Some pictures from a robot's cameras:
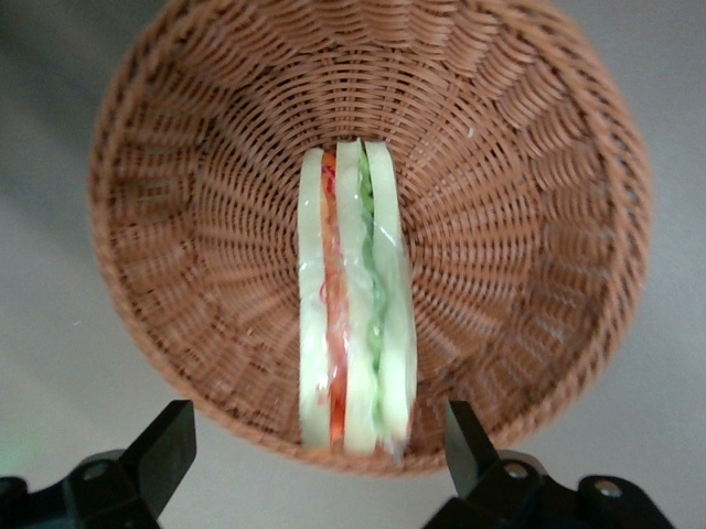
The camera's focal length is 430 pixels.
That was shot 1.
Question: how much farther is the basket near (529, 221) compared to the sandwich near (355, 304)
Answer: about 1.8 inches

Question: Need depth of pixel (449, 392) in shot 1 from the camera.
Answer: about 11.0 inches

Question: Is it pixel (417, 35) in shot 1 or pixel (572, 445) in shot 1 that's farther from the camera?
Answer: pixel (572, 445) in shot 1

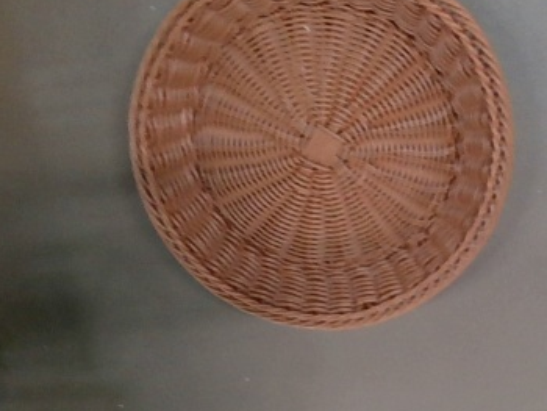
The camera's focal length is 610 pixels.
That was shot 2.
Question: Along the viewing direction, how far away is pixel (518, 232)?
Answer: about 20.2 inches

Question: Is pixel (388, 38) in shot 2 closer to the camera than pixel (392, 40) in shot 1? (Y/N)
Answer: N

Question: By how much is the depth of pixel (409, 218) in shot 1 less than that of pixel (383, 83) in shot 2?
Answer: 9.4 inches

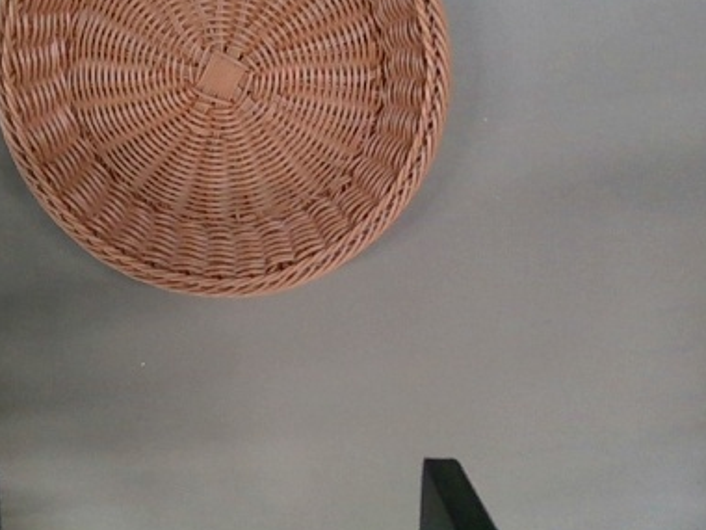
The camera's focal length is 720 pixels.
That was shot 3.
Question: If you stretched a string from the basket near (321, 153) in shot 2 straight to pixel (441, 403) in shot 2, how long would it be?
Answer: about 10.8 inches

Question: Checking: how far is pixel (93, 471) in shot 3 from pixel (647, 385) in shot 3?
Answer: about 18.5 inches

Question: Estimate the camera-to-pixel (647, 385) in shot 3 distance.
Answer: about 24.3 inches

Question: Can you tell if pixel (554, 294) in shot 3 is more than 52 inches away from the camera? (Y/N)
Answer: N

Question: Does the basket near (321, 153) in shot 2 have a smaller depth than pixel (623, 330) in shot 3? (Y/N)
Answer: Y

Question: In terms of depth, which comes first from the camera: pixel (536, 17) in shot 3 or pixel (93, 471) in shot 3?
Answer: pixel (536, 17) in shot 3

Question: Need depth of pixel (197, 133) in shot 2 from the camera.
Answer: about 20.8 inches

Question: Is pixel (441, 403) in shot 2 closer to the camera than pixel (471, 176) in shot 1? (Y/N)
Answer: N

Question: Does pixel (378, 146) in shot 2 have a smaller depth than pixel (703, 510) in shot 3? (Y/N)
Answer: Y

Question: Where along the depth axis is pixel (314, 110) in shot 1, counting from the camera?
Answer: about 9.3 inches

